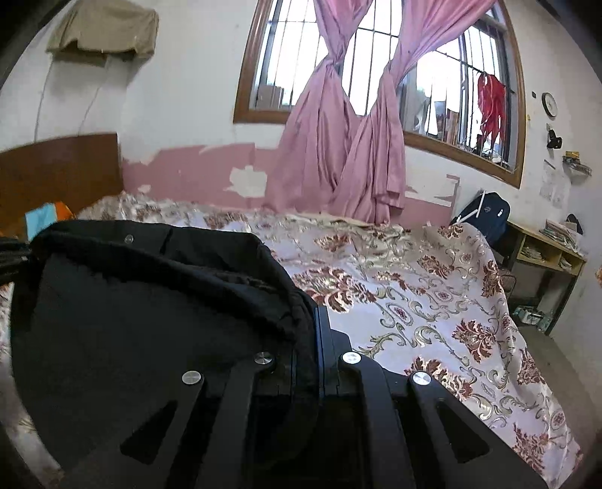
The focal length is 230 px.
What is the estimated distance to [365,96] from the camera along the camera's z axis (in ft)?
3.326

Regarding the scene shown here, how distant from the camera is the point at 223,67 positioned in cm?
97.6

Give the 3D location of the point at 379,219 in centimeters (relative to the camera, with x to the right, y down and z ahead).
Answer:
(39.3, -17.4, 110.2)

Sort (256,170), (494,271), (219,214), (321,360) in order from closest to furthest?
(321,360), (494,271), (219,214), (256,170)

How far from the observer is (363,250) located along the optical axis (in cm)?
80.1

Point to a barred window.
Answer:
[286,56]

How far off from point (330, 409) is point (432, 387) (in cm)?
3.6

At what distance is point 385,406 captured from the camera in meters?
0.052

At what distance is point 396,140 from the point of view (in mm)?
984

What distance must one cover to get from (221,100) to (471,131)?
1488mm

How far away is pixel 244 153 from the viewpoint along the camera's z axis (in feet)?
3.741

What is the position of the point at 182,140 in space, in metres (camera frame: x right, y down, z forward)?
(-0.710, -0.680, 1.138)

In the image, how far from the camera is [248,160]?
114.8 centimetres

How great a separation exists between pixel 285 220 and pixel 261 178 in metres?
0.371

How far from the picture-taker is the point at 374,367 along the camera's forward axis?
73 millimetres

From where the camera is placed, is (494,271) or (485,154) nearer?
(494,271)

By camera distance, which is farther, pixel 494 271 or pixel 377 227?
pixel 377 227

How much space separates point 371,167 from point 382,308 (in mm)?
814
